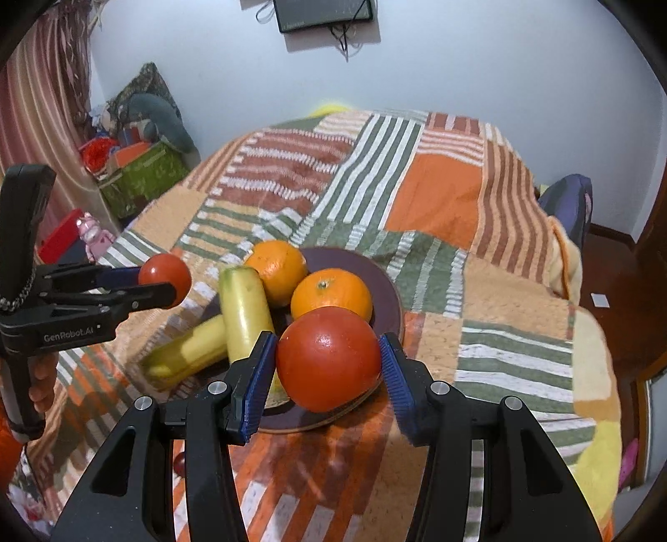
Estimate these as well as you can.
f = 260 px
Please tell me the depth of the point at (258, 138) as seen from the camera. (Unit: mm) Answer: 423 millimeters
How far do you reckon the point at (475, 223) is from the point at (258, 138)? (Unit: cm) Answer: 39 centimeters
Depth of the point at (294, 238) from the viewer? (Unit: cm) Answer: 32 centimeters
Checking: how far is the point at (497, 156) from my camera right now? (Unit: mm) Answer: 334 millimeters
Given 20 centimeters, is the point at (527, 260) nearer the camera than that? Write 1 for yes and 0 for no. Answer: 0
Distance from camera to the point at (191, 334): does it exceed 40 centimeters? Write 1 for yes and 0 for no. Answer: 0
